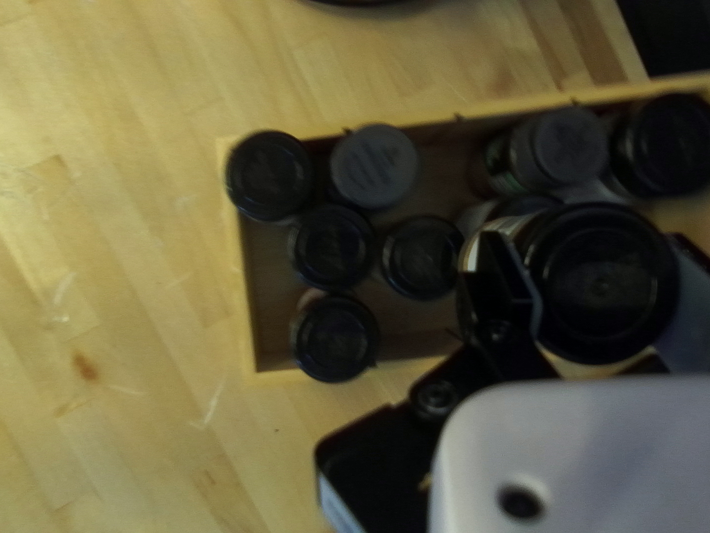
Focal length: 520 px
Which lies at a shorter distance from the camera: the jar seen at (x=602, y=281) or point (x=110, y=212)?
jar seen at (x=602, y=281)
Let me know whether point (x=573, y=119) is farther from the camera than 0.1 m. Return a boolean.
True
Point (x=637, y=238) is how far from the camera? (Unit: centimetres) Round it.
14
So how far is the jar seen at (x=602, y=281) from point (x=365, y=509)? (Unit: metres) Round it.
0.09
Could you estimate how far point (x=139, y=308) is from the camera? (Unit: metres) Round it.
0.36
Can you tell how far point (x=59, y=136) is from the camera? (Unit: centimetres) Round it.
35
